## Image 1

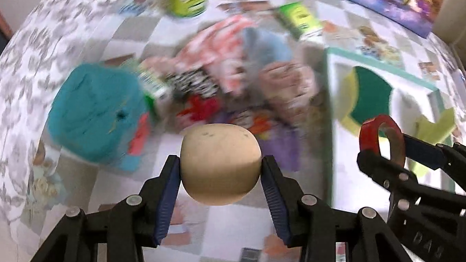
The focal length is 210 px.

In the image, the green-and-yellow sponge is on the right.
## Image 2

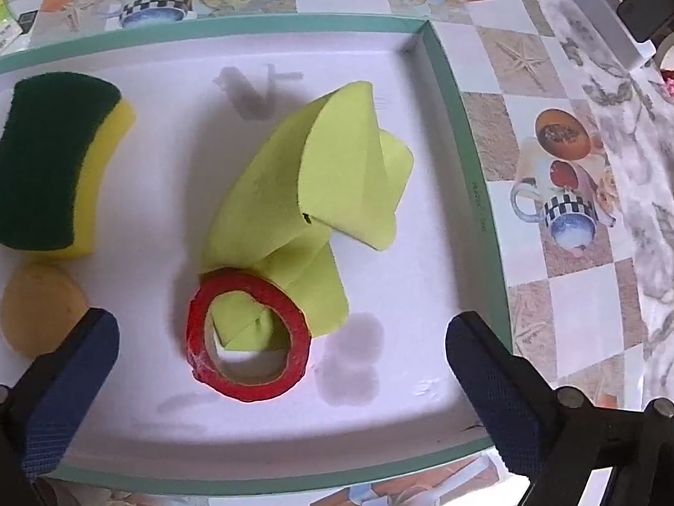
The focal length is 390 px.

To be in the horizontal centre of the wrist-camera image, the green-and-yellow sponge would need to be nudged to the right.
